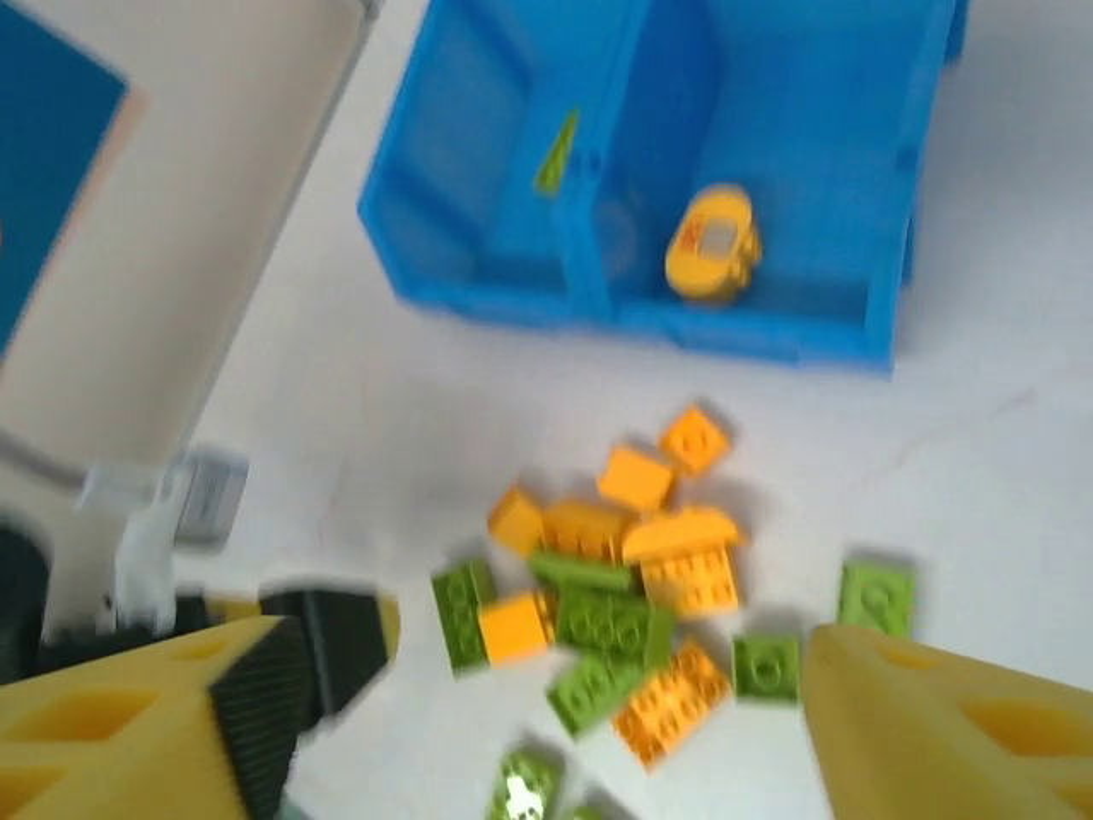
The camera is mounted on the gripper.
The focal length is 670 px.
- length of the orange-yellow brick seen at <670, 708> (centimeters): 6.3
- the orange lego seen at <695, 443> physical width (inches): 1.3
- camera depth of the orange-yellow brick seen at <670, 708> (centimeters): 34.2
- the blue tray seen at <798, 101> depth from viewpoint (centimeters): 41.1
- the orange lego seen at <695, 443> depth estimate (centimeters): 38.2
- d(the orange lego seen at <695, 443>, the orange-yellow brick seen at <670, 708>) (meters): 0.141
